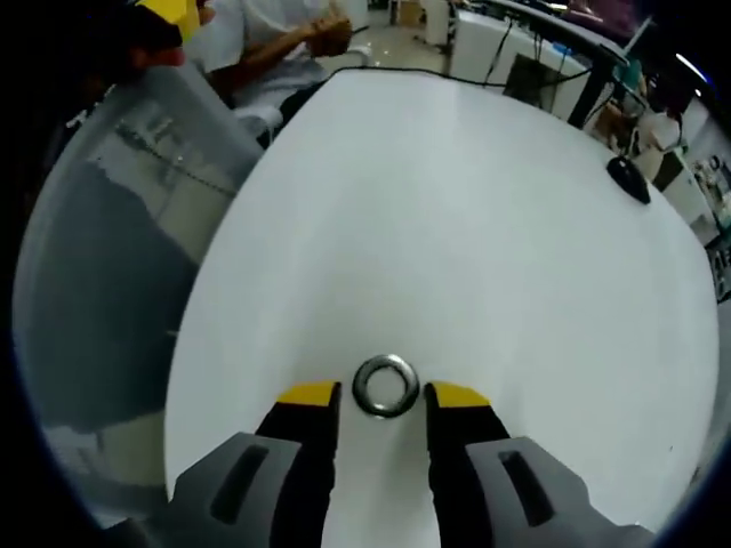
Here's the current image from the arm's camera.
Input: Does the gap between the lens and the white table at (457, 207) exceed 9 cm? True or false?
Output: True
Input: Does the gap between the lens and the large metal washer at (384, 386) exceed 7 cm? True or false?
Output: True
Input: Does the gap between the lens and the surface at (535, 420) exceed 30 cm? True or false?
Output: False
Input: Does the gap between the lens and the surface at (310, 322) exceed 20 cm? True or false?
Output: False
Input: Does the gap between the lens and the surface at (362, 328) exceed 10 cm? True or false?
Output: True
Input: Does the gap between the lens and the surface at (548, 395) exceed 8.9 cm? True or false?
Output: True
